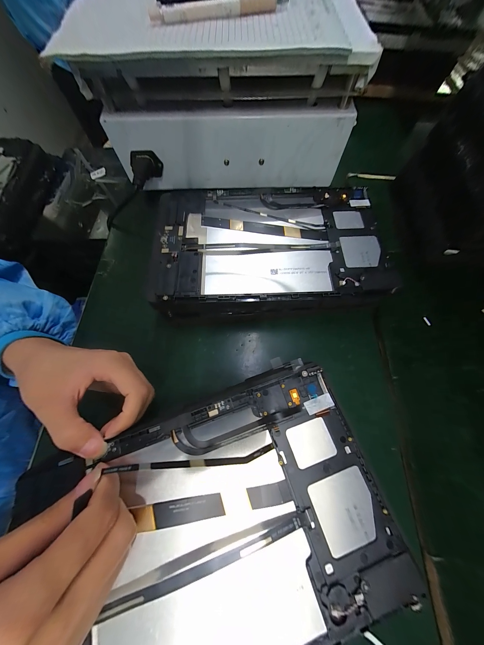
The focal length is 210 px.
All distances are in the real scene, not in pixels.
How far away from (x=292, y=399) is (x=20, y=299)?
11.20 inches

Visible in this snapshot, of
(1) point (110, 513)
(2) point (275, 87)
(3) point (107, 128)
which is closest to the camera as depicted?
(1) point (110, 513)

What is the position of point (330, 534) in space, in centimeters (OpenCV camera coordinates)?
(5.9, 14.1, 13.7)

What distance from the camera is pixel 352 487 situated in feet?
0.483

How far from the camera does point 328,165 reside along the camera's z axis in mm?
283

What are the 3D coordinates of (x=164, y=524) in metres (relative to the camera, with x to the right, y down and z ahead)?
(-0.052, 0.136, 0.138)

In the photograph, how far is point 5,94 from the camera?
110.8cm

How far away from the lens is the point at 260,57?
191 millimetres

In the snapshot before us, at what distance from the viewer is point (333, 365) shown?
227 mm

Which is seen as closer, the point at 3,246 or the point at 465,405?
the point at 465,405

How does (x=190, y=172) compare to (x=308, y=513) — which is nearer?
(x=308, y=513)

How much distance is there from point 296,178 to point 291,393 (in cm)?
30.0

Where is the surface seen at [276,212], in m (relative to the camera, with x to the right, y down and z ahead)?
(0.040, -0.128, 0.239)

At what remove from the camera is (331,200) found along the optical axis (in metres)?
0.243

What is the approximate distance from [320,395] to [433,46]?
67.4cm

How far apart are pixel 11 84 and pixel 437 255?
204.5 centimetres

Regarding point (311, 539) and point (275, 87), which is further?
point (275, 87)

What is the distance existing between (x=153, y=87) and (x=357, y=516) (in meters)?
0.431

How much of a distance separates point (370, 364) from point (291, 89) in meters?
0.307

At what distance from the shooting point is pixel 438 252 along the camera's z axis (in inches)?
9.13

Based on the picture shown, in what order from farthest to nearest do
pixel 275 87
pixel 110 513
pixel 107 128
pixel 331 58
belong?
pixel 107 128
pixel 275 87
pixel 331 58
pixel 110 513

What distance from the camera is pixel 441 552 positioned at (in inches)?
6.47

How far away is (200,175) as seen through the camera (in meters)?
0.298
